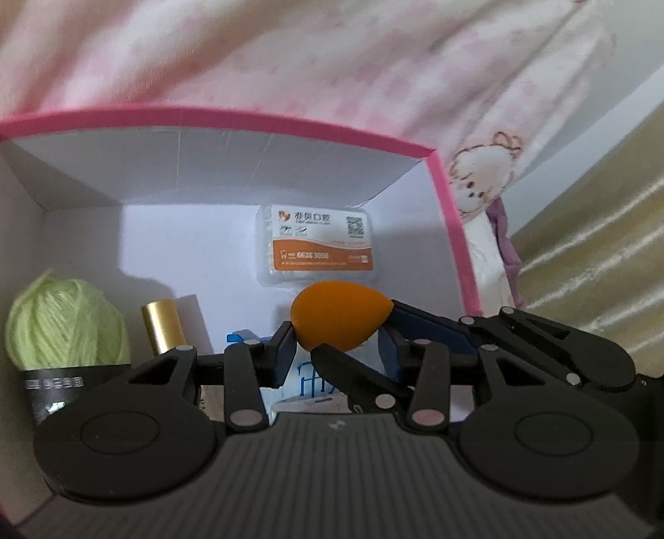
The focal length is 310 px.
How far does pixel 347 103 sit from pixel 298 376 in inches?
7.26

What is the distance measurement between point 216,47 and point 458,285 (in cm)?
19.9

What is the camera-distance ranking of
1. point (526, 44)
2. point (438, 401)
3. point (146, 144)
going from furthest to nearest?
point (526, 44)
point (146, 144)
point (438, 401)

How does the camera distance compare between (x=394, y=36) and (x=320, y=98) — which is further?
(x=320, y=98)

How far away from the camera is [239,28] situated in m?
0.12

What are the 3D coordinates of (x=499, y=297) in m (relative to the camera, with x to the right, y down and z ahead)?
(0.203, 0.050, 0.344)

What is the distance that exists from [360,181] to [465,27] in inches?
5.46

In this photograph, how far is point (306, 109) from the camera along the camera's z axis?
181mm

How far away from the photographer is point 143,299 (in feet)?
0.59

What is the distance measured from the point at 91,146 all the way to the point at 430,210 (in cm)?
21.4

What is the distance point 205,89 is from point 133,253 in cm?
12.1

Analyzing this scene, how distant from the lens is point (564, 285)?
547mm

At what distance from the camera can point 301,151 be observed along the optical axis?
17.6 cm

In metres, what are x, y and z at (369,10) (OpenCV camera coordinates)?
(0.019, -0.138, 0.133)

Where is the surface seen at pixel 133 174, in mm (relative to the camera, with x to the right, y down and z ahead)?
(-124, -51, 156)

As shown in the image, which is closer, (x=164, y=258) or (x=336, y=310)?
(x=336, y=310)

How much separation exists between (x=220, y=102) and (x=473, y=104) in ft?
0.59

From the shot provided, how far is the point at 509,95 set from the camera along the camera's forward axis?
0.669ft

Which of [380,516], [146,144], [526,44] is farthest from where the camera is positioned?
[526,44]

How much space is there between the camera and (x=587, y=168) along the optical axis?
588mm

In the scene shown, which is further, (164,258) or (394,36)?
(164,258)

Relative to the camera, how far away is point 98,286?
0.17 m

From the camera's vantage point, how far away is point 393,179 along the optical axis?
23.0cm
